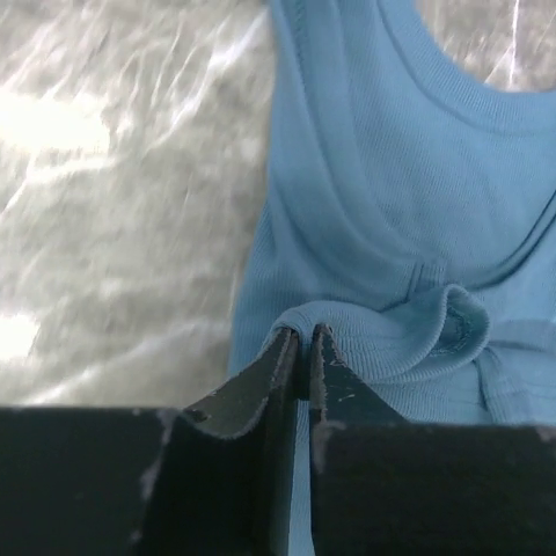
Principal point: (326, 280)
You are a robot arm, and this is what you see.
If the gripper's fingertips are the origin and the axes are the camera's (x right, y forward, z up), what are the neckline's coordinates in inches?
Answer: 3.7, 2.7, 4.0
